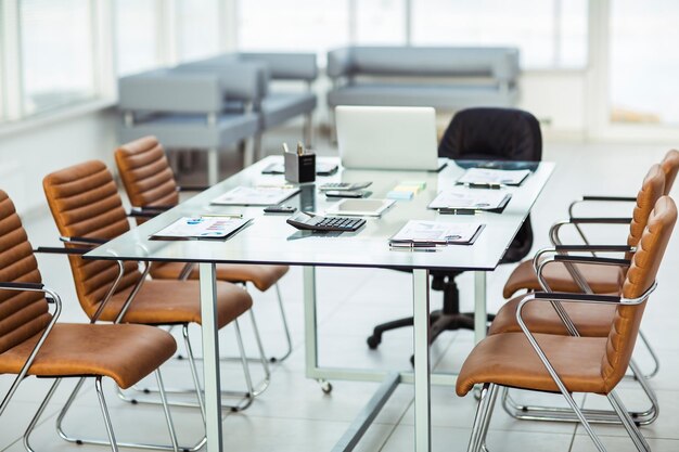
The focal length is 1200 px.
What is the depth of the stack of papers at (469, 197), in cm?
440.6
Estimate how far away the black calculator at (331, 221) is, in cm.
402.0
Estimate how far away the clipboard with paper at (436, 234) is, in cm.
383.6
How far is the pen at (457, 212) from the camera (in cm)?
422.3
